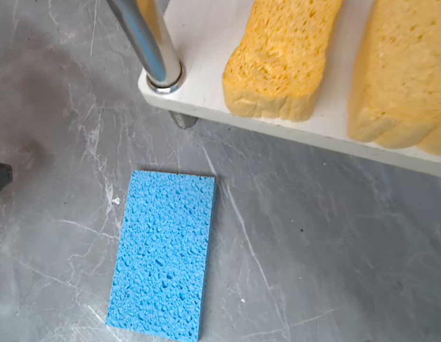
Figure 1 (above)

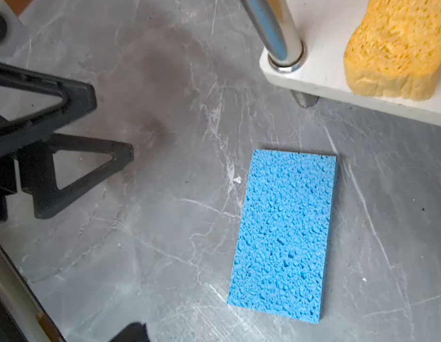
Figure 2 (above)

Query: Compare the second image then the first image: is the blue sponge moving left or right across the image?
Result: left
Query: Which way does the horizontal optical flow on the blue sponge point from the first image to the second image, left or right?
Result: right
